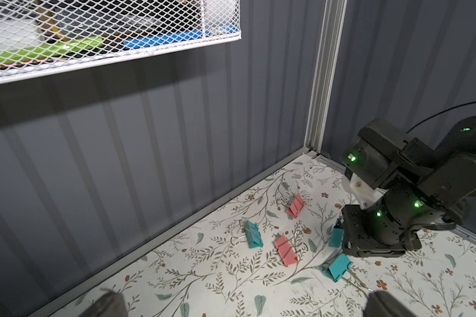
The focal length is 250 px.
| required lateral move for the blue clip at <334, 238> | right |
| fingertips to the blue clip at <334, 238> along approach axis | 30 centimeters |
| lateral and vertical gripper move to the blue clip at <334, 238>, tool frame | right: 17 centimeters and down: 25 centimeters |
